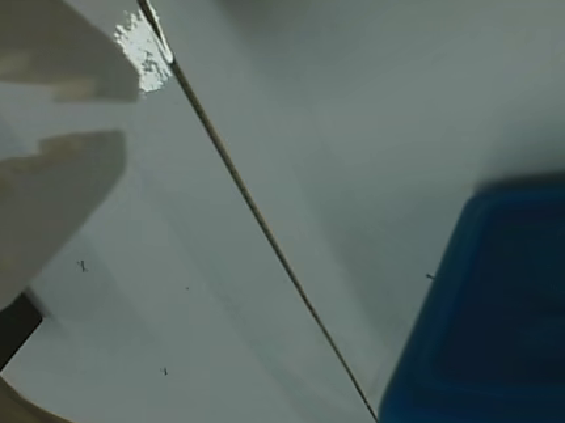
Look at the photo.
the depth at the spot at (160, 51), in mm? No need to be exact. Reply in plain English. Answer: The distance from the camera to the spot at (160, 51) is 168mm.
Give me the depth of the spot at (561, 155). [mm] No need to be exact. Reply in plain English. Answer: From the look of it, the spot at (561, 155) is 127mm from the camera.
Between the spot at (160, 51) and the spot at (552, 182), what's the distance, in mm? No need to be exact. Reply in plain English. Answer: The spot at (552, 182) lies at a distance from the spot at (160, 51) of about 114mm.
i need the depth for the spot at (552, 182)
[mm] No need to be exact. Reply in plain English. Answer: The distance from the camera to the spot at (552, 182) is 133mm.
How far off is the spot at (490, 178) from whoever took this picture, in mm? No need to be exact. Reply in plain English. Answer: The spot at (490, 178) sits 140mm from the camera.
